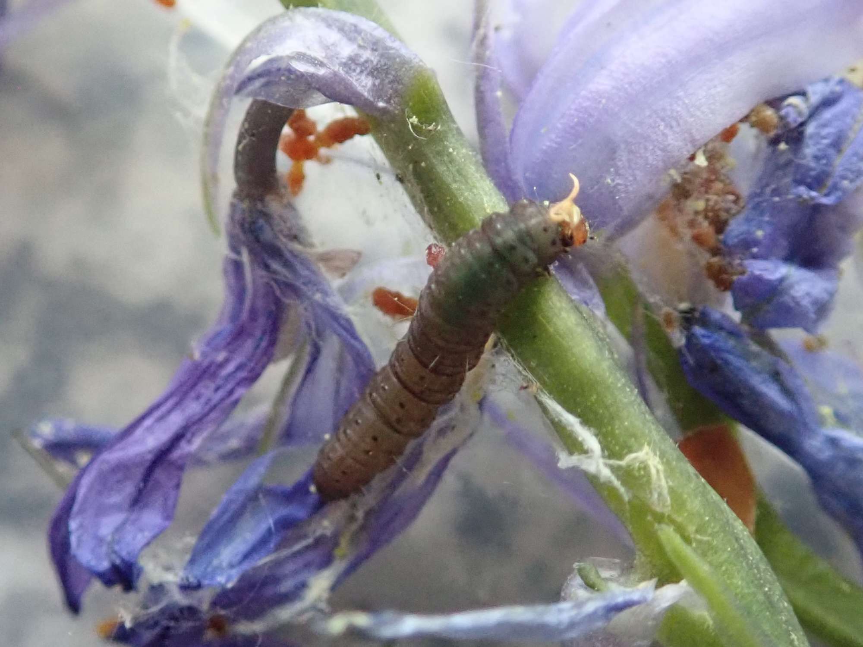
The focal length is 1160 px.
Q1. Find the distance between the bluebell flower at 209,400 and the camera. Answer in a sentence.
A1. The camera sees the bluebell flower at 209,400 at a depth of 4 cm.

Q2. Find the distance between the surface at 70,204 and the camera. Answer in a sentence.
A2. The camera sees the surface at 70,204 at a depth of 5 cm.

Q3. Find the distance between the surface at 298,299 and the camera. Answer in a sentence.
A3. The camera sees the surface at 298,299 at a depth of 4 cm.

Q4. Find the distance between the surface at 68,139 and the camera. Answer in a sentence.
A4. The camera sees the surface at 68,139 at a depth of 6 cm.

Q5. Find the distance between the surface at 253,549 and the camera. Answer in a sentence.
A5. The camera sees the surface at 253,549 at a depth of 4 cm.

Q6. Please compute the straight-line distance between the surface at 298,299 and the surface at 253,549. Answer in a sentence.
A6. The surface at 298,299 and the surface at 253,549 are 1 cm apart.

